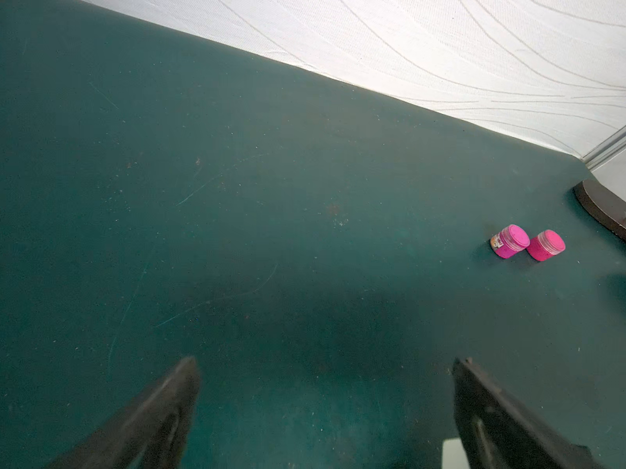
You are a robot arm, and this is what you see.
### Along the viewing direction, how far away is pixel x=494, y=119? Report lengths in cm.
55.8 centimeters

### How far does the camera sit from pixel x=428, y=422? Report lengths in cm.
22.1 centimeters

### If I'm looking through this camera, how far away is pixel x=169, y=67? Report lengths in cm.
36.0 centimeters

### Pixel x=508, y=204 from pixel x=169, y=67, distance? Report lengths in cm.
55.3 centimeters

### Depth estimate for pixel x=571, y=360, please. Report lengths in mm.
296 millimeters

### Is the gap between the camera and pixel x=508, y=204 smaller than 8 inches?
Nope

